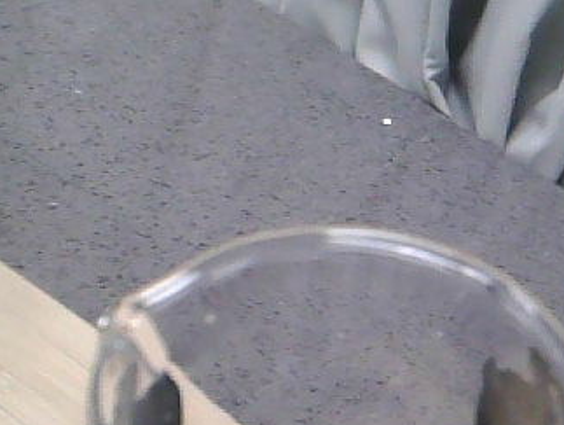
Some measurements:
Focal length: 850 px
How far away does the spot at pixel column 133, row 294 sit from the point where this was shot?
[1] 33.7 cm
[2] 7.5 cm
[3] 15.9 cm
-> 1
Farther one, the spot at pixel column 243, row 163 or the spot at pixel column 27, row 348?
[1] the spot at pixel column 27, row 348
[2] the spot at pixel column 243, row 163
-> 2
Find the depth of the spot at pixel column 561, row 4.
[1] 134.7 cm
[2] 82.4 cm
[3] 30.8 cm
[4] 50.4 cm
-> 4
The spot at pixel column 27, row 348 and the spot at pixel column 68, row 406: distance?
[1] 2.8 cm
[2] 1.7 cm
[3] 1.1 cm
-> 1
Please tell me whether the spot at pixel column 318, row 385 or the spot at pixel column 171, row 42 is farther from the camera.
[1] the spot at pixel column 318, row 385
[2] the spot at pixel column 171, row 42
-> 2
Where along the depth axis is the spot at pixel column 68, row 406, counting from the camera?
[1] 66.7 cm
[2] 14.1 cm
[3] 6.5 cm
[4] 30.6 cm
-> 4
